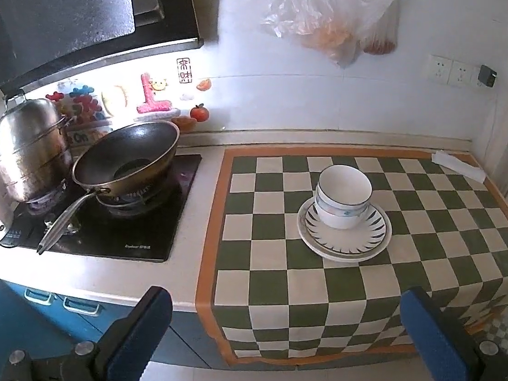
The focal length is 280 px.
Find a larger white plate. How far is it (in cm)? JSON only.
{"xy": [360, 243], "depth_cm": 56.5}
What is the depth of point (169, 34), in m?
0.552
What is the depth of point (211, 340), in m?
0.656
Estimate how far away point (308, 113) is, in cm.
83.2
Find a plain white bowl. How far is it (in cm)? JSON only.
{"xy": [344, 187], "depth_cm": 57.0}
